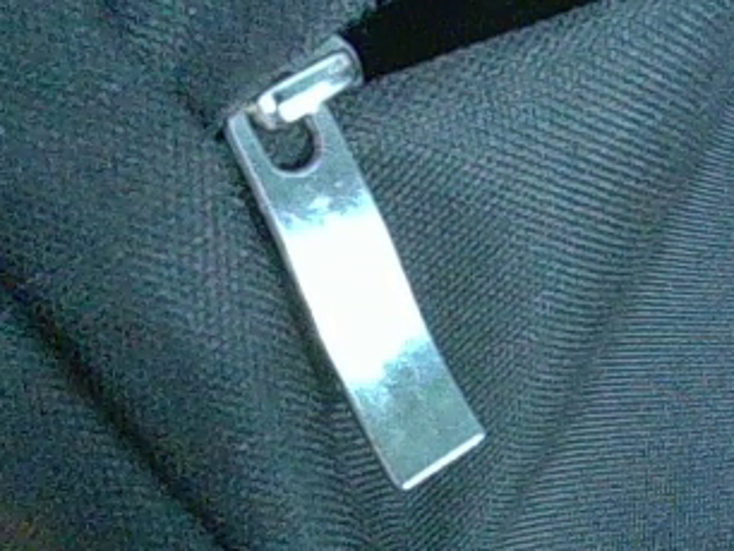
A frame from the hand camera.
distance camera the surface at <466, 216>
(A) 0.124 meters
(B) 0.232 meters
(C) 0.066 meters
(A) 0.124 meters
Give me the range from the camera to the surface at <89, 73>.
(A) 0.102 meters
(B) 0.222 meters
(A) 0.102 meters
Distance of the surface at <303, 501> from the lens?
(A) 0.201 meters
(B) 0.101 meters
(B) 0.101 meters
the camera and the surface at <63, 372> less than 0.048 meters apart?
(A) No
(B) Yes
(A) No
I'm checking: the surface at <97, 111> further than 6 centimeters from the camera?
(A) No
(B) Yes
(B) Yes
